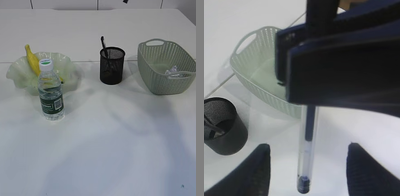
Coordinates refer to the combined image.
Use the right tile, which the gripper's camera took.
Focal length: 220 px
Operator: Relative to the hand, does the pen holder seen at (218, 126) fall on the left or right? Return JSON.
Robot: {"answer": "left"}
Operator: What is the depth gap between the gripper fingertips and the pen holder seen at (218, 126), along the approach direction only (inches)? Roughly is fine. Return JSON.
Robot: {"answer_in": 13}
